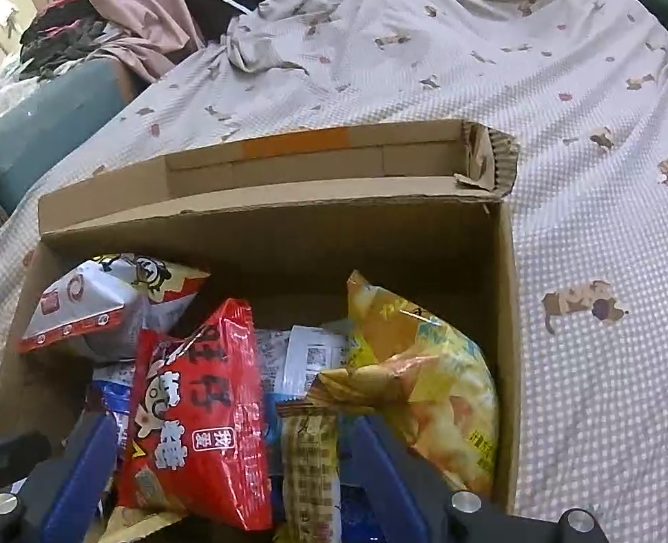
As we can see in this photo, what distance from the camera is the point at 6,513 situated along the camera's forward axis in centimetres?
5.2

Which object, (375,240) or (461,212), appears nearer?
(461,212)

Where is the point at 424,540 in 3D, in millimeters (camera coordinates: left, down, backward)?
(-20, 49, -67)

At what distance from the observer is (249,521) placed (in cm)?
14.0

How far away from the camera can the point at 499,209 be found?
17.5 cm

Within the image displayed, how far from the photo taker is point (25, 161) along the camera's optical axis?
452 millimetres

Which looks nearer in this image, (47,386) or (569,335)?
(47,386)

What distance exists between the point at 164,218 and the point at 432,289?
0.16 metres

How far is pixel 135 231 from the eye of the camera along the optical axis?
0.725 ft

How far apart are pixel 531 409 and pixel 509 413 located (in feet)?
0.40

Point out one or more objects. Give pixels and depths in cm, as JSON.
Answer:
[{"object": "tan checked snack bar", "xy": [310, 492], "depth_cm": 16.2}]

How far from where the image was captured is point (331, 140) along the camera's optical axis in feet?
1.17

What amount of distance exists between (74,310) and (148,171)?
21.2 centimetres

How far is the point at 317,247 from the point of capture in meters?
0.23

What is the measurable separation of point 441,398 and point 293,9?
1157 mm

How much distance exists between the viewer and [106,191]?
0.31 metres

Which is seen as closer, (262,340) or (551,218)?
(262,340)

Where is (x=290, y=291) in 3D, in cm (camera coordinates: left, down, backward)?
(2.9, 1.3, -28.1)
